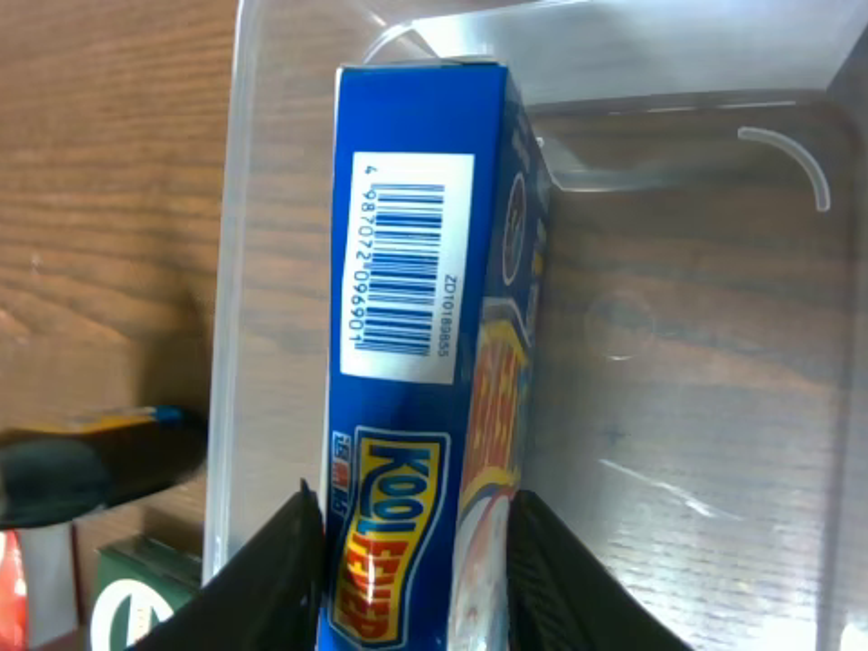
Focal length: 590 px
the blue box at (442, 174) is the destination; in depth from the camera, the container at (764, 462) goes closer
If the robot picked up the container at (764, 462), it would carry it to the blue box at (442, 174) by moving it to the left in the frame.
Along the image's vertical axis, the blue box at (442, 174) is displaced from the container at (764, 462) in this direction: up.
